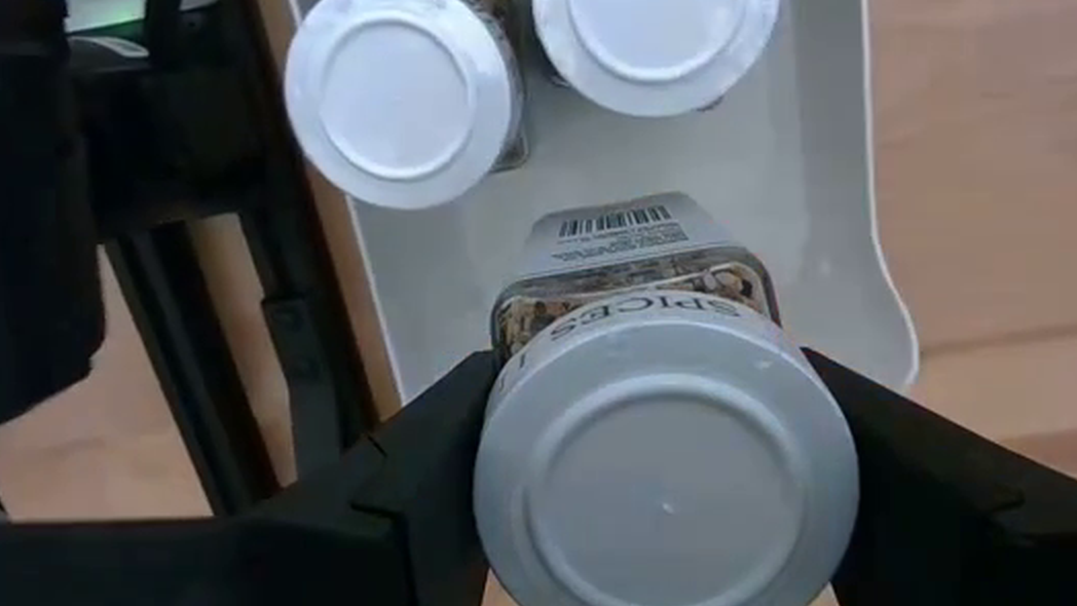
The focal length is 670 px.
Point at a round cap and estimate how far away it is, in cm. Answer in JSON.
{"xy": [403, 77], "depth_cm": 13.1}
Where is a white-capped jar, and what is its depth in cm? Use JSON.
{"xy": [669, 467], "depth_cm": 7.5}
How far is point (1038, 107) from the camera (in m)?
0.227
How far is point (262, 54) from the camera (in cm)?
22.7
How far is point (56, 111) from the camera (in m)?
0.120
